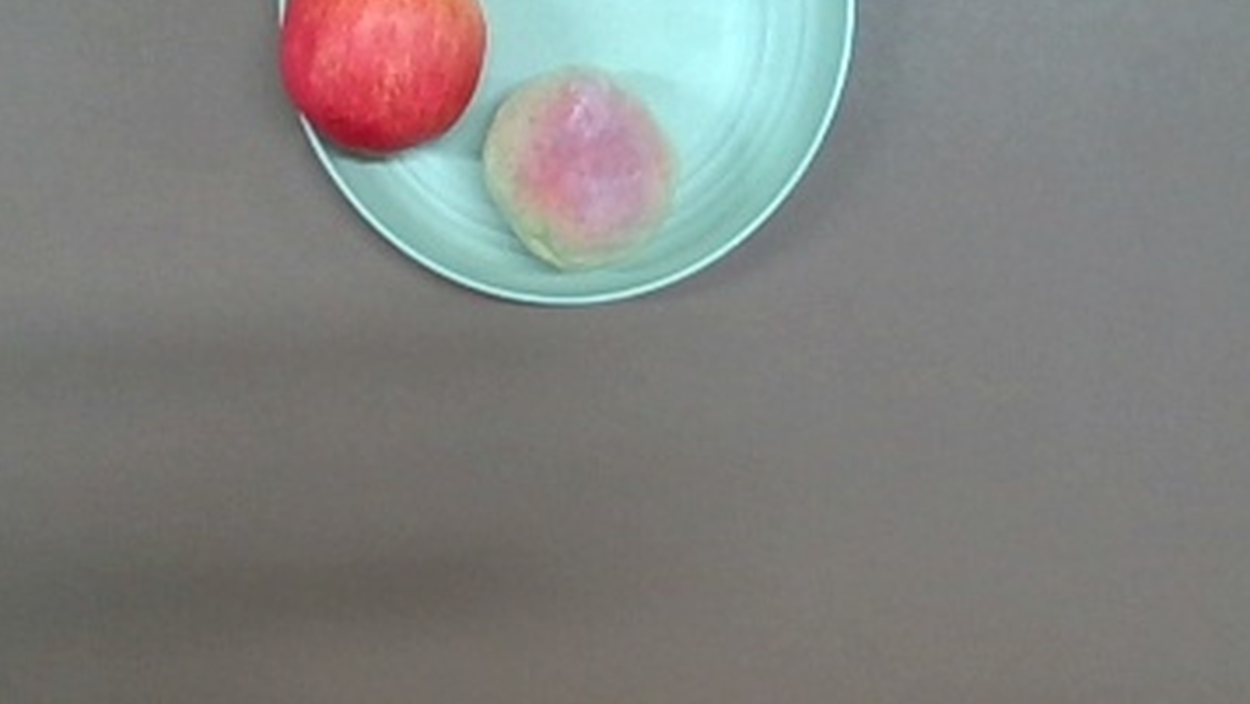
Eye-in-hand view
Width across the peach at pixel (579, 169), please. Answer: 7.6 cm
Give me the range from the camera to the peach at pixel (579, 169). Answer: 51.3 cm
